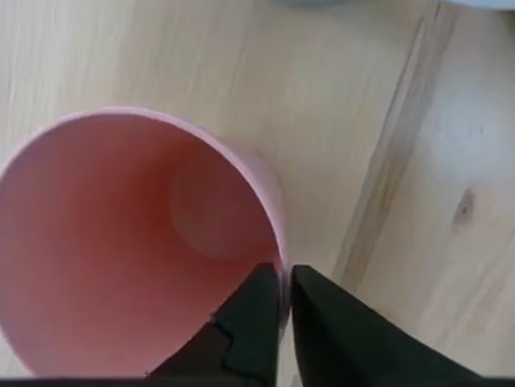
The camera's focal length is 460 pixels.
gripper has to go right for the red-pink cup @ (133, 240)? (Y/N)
N
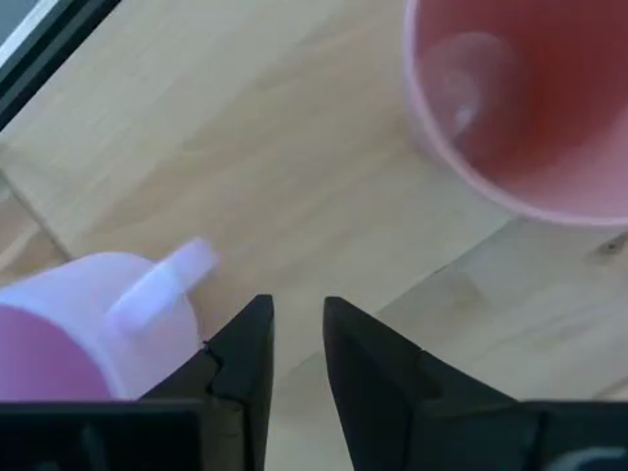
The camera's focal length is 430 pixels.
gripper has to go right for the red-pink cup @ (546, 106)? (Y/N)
Y
